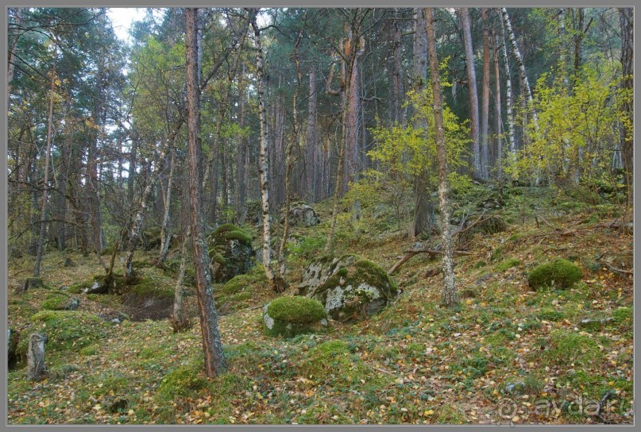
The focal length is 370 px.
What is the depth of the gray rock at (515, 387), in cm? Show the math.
Edge pixels: (505, 389), (525, 386)
True span ≈ 23.9 cm
Apparent span = √((525 - 505)² + (389 - 386)²) = 20 px
Depth = focal length × true span / apparent span = 370 × 23.9 / 20 = 442.1 cm
